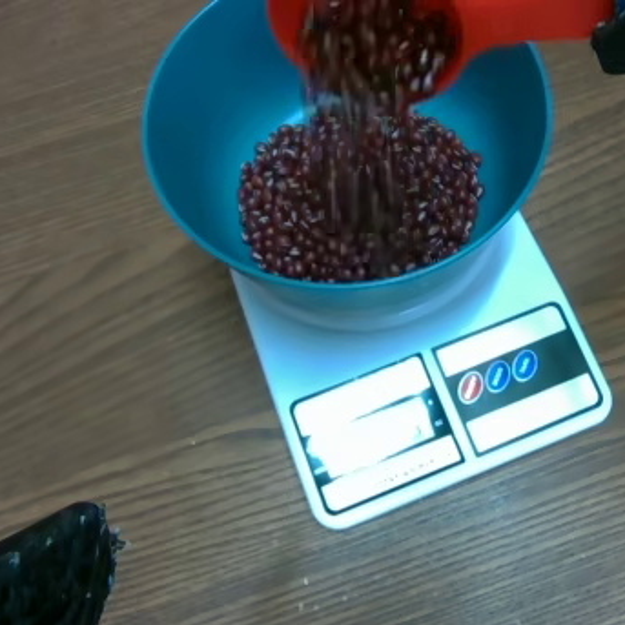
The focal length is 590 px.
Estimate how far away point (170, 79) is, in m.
0.250
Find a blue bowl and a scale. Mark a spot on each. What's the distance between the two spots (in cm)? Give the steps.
Blue bowl: pixel (226, 82), depth: about 28.0 cm
Scale: pixel (425, 392), depth: about 28.3 cm
Gap across the image: about 17.5 cm
Depth gap = 28.3 - 28.0 = 0.3 cm
Straight-line distance = sqrt(gap across the image^2 + depth gap^2) = sqrt(17.5^2 + 0.3^2) = 17.5 cm
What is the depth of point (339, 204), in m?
0.278
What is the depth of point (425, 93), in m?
0.201
